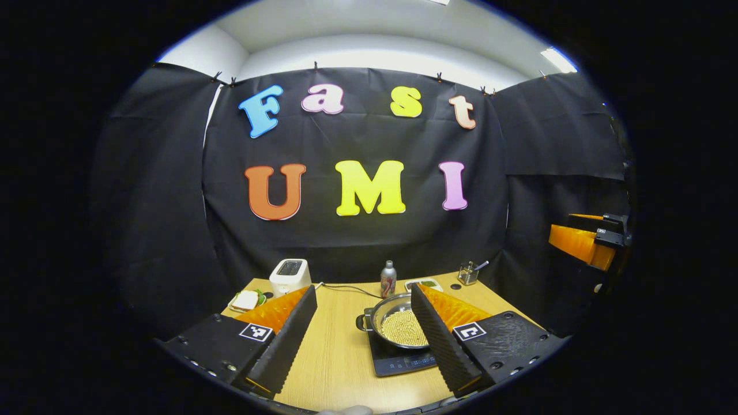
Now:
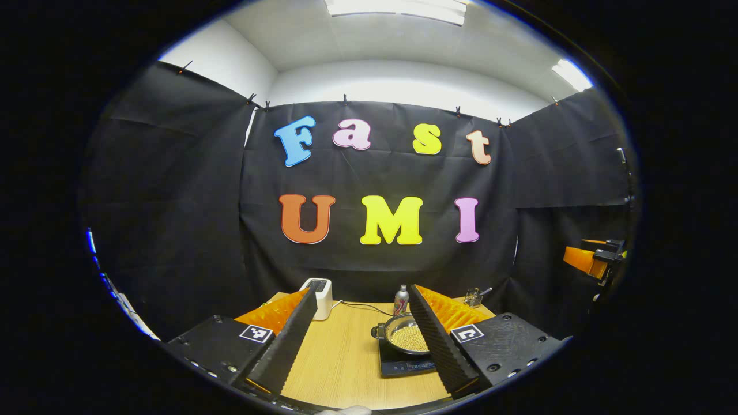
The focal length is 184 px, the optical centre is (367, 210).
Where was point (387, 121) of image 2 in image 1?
[362, 85]
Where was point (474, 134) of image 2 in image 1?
[457, 99]
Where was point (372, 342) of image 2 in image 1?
[360, 333]
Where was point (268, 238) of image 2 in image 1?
[236, 218]
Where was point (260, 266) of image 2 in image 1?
[232, 250]
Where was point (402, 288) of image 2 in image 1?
[388, 264]
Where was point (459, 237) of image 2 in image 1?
[446, 205]
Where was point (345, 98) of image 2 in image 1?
[315, 65]
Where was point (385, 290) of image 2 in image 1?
[369, 267]
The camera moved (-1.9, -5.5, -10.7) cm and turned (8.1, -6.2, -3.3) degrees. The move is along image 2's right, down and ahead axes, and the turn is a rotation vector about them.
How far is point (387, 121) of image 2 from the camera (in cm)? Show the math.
Match in image 1: (362, 85)
Lens distortion: too large to triangulate
Depth ≈ 101.0 cm
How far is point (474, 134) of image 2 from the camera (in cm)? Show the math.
Match in image 1: (457, 99)
Lens distortion: too large to triangulate
Depth ≈ 101.5 cm
